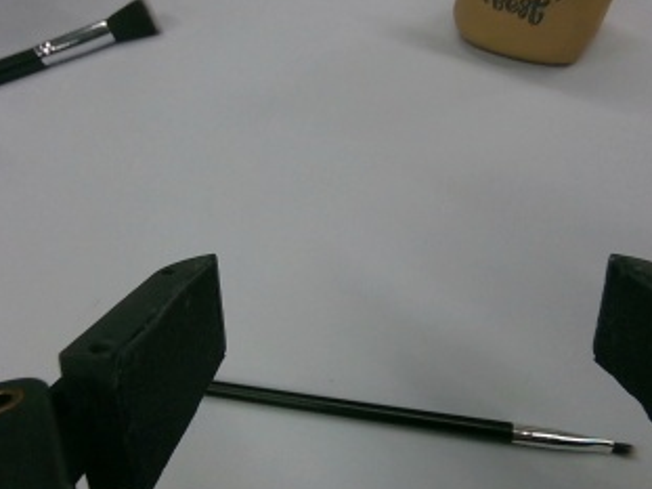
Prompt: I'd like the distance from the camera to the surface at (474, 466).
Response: about 0.135 m

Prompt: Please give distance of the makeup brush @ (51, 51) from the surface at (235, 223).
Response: about 0.198 m

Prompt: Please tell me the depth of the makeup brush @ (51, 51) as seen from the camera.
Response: about 0.302 m

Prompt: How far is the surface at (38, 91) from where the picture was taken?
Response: about 0.291 m

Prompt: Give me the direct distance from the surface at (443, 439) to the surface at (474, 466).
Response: about 0.012 m

